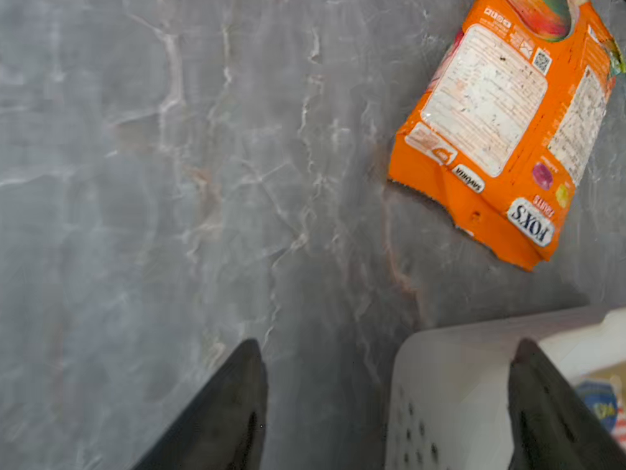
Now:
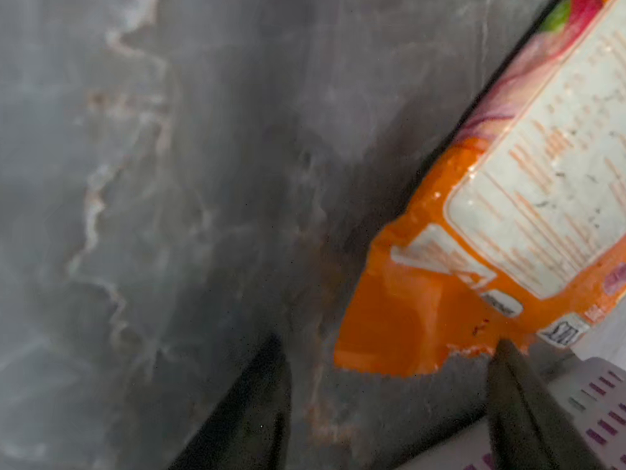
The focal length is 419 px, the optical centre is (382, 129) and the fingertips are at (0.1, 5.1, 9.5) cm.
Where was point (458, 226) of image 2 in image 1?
[428, 121]
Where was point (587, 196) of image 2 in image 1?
[484, 107]
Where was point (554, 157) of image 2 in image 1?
[461, 89]
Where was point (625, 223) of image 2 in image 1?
[517, 126]
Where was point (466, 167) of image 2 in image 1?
[427, 104]
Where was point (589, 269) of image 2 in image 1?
[512, 158]
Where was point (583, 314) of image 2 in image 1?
[533, 203]
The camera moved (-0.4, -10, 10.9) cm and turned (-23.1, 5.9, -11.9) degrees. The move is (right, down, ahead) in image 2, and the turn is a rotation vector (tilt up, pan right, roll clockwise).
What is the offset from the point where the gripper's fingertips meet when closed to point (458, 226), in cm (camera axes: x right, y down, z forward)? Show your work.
In image 1: (428, 121)
Lens distortion: small
Corrected for the turn = (428, 121) rotated by (23.1, -5.9, 11.9) degrees = (406, -51)
Parallax in y = -51 - 226 = -277 px
Pixels from centre = -51 - 129 = -180 px
Depth = (focal length * move down - pixels from centre * move ahead) / parallax = (419 * (-10) - (-180) * 10.9) / (-277) = (-4190 - (-1962)) / (-277) = -2228 / (-277) = 8.0 cm
Right of the camera ≈ 1.5 cm
Down from the camera ≈ 1.7 cm
Offset = (right, down, depth) - fingertips = (1.5, 1.7, 8.0) - (0.1, 5.1, 9.5) = (1.4, -3.4, -1.5) cm
Between the fingers? no
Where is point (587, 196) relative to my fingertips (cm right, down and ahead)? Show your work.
In image 1: (484, 107)
Lens distortion: small
Corrected for the turn = (484, 107) rotated by (23.1, -5.9, 11.9) degrees = (468, -53)
Parallax in y = -53 - 196 = -249 px
Pixels from centre = -53 - 129 = -182 px
Depth = (focal length * move down - pixels from centre * move ahead) / parallax = (419 * (-10) - (-182) * 10.9) / (-249) = (-4190 - (-1983.8)) / (-249) = -2206.2 / (-249) = 8.9 cm
Right of the camera = (x - centre x) * depth / focal length = (587 - 382) * 8.9 / 419 = 4.4 cm
Down from the camera = (y - centre y) * depth / focal length = (196 - 129) * 8.9 / 419 = 1.4 cm
Offset = (right, down, depth) - fingertips = (4.4, 1.4, 8.9) - (0.1, 5.1, 9.5) = (4.3, -3.7, -0.6) cm
Between the fingers? no
